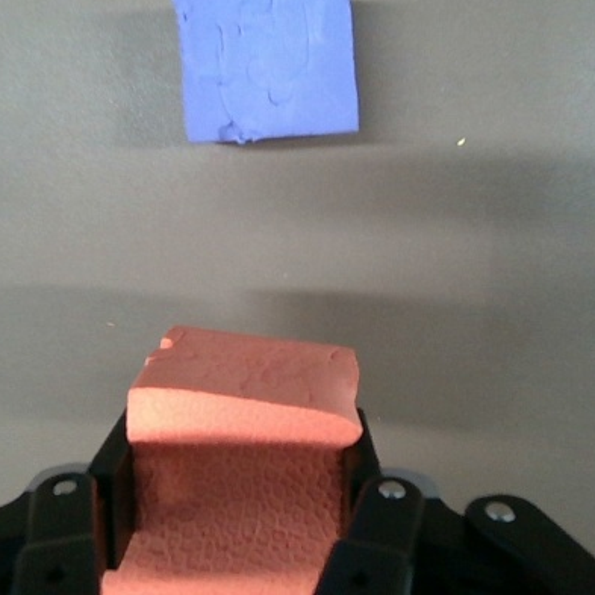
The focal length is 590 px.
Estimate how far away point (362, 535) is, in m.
0.10
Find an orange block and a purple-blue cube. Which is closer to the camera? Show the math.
Orange block: at (241, 436), depth ≈ 14.1 cm
Purple-blue cube: at (265, 52), depth ≈ 20.3 cm
Depths: 14.1 < 20.3
Answer: orange block
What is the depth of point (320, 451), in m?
0.14
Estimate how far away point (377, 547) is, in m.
0.09
